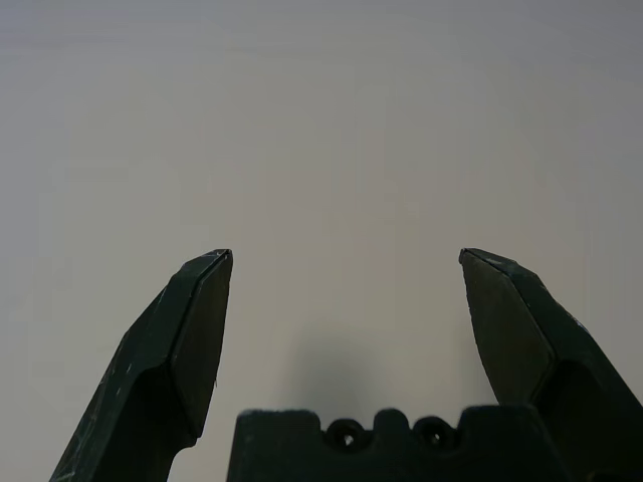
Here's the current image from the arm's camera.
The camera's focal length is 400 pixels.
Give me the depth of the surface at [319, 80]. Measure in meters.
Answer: 0.39
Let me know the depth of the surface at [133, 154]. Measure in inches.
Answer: 13
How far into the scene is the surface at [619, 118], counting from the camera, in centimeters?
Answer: 31
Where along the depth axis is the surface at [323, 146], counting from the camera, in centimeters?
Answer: 31
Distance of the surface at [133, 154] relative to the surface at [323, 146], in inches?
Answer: 6
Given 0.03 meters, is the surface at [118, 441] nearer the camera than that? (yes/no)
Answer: no
